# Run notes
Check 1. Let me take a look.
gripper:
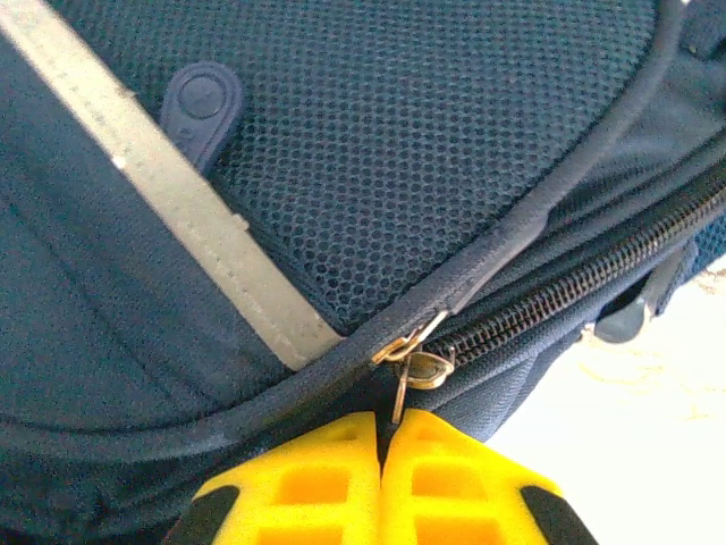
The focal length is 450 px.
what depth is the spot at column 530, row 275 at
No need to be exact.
approximately 10 centimeters
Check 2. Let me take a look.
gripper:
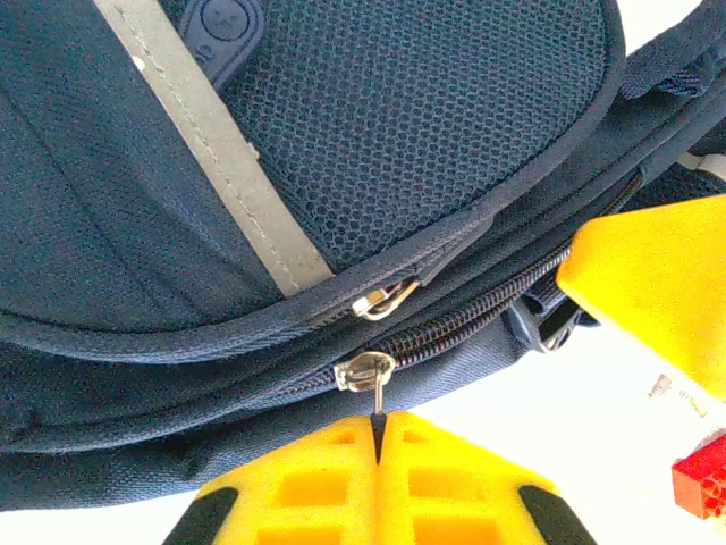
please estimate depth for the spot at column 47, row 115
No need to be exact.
approximately 11 centimeters
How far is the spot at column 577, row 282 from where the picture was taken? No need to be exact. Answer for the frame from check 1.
approximately 10 centimeters
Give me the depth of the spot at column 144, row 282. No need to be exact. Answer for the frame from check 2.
approximately 11 centimeters
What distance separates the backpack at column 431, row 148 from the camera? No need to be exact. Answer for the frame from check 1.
approximately 10 centimeters
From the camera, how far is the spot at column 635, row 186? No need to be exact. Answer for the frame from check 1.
approximately 10 centimeters
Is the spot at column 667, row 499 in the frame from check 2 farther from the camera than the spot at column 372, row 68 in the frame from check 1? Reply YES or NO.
YES
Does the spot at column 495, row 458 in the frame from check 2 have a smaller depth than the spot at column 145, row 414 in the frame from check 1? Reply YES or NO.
YES
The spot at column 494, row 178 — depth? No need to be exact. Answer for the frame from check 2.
approximately 12 centimeters
